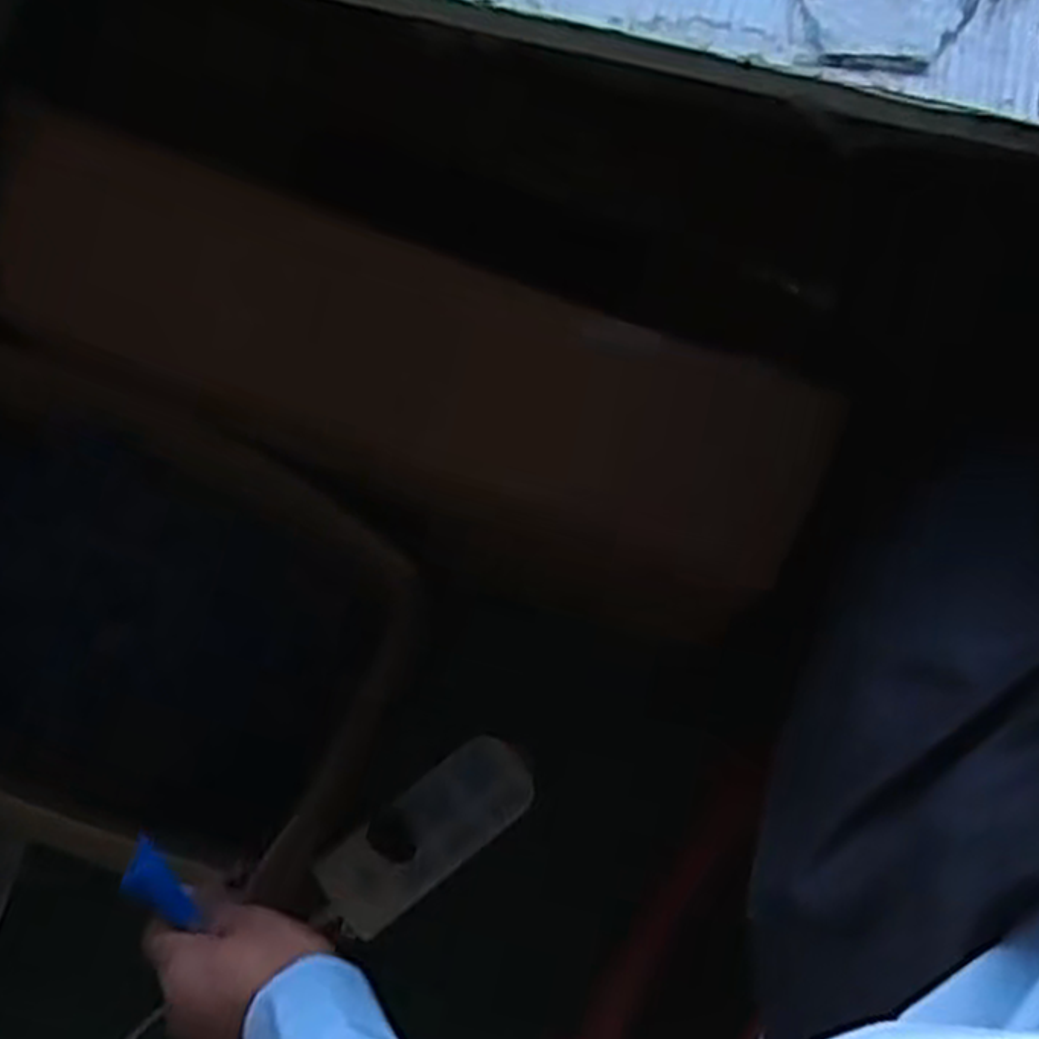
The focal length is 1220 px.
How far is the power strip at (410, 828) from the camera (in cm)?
95.5
